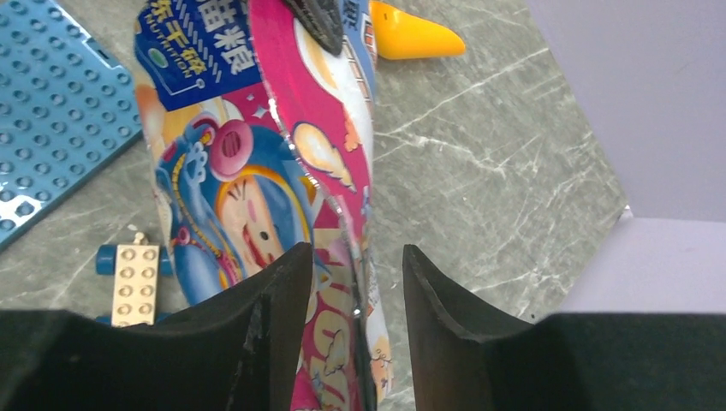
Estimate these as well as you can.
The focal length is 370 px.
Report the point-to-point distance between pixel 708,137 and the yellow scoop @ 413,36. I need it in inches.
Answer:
17.4 in
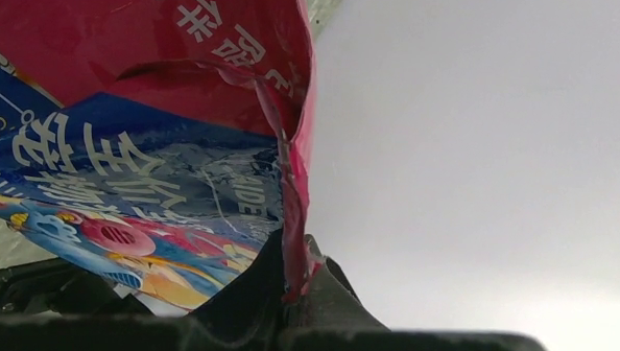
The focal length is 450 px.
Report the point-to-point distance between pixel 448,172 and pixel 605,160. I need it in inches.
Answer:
8.7 in
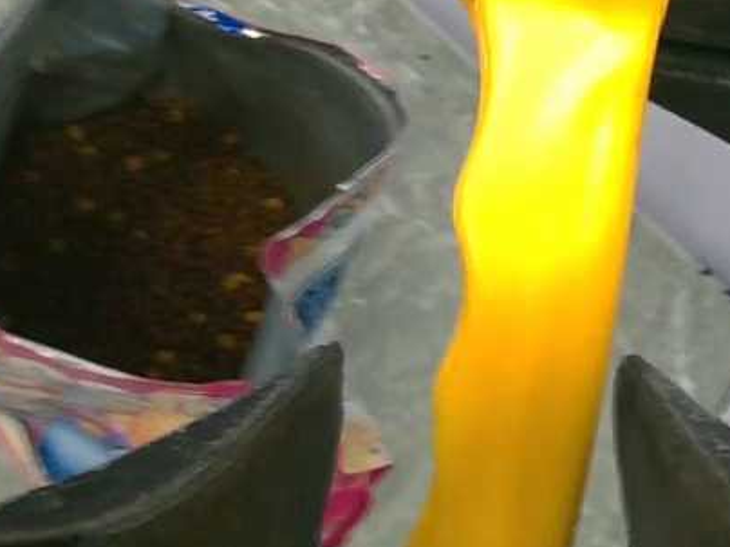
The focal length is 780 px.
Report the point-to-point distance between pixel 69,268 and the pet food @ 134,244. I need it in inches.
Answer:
1.3 in
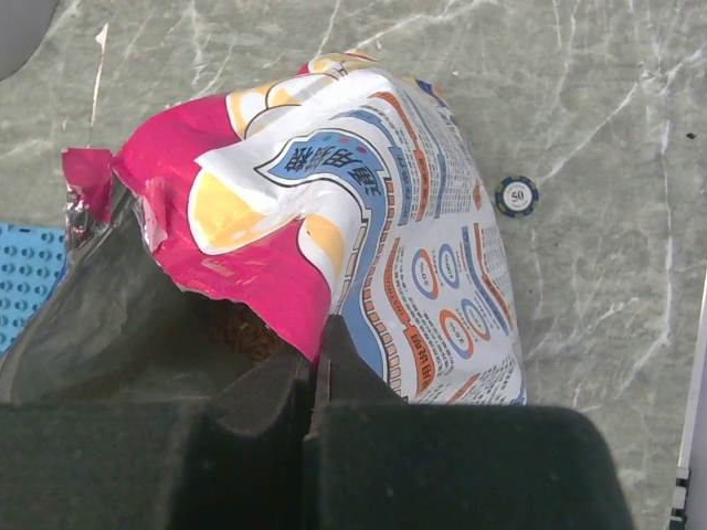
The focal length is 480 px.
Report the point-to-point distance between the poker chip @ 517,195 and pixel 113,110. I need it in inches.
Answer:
15.3 in
